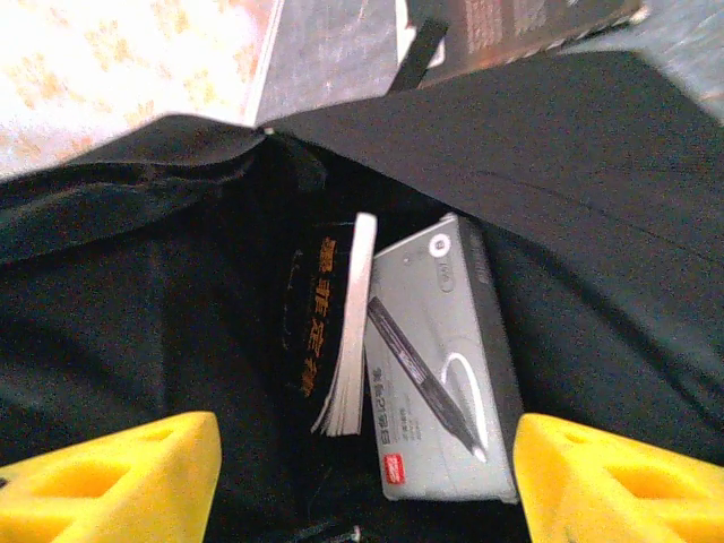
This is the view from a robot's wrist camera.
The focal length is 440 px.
Between the spot at <306, 86> and the spot at <611, 200>, how far is it?
[a] 64 centimeters [b] 43 centimeters
b
Between the spot at <41, 208> and the spot at <102, 526>, how far is it?
[a] 6 centimeters [b] 13 centimeters [c] 27 centimeters [d] 3 centimeters
b
Between the spot at <488, 236> and the spot at <147, 83>, how far is it?
[a] 52 centimeters [b] 95 centimeters
a
Which object, the spot at <306, 86> or the spot at <611, 200>, has more distance to the camera?
[a] the spot at <306, 86> [b] the spot at <611, 200>
a
depth of the spot at <41, 208>
[a] 15 centimeters [b] 49 centimeters [c] 33 centimeters [d] 22 centimeters
a
Work out how far the spot at <147, 83> is from the camera's viewpoint.
[a] 87 centimeters [b] 57 centimeters [c] 37 centimeters [d] 24 centimeters
b
So how far away from us is the spot at <488, 236> in this picture?
[a] 49 centimeters [b] 27 centimeters
b
Give me the range from the camera to the spot at <102, 526>.
[a] 22 centimeters [b] 11 centimeters [c] 5 centimeters [d] 44 centimeters
c
